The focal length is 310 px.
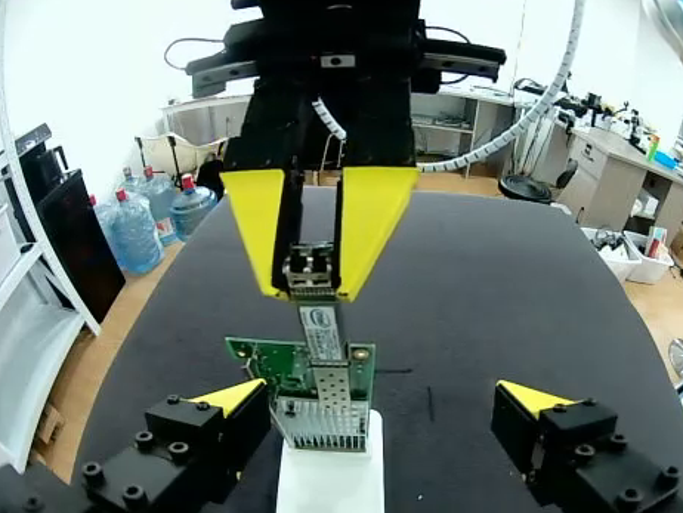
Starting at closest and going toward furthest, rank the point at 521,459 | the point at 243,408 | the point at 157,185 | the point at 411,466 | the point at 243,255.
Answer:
the point at 521,459, the point at 243,408, the point at 411,466, the point at 243,255, the point at 157,185

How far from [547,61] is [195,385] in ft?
10.41

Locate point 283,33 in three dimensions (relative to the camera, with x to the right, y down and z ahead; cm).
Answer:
(-2.7, -9.1, 10.2)

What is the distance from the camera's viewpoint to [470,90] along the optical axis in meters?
2.02

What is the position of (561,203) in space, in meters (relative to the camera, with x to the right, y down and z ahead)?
(1.409, -0.369, 1.635)

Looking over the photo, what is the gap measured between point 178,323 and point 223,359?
0.09 meters

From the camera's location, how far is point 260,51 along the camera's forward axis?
109 millimetres

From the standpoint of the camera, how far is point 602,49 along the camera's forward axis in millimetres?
1610

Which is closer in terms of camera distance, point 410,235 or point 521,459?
point 521,459

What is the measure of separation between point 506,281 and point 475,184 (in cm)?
236.8

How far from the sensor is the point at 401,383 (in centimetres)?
26.3

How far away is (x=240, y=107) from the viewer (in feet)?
8.83

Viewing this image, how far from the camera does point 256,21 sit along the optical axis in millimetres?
104

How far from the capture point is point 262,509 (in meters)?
0.17

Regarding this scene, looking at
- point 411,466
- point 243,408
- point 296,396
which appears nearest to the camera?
point 243,408

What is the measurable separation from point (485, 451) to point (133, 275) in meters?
1.90

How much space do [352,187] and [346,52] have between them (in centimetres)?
6.1

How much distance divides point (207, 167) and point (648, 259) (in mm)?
2911

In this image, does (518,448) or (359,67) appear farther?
(359,67)

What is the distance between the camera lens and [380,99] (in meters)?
0.11

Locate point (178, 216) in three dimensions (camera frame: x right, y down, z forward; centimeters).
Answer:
(-84.5, -21.0, 143.7)

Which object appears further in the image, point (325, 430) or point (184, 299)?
point (184, 299)

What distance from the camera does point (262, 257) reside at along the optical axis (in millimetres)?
96
